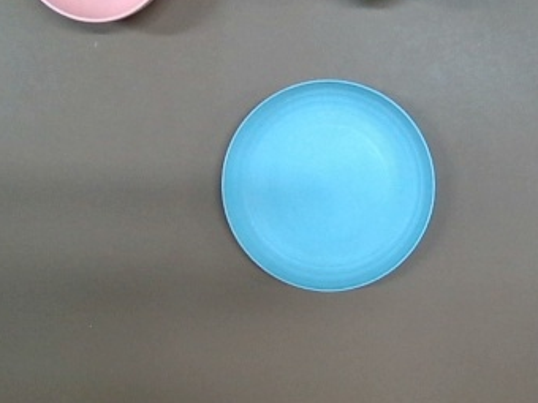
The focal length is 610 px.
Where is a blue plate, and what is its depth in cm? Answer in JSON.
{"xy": [329, 185], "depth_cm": 59.3}
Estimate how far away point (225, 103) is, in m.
0.586
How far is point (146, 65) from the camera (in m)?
0.580
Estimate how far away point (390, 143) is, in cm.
58.6
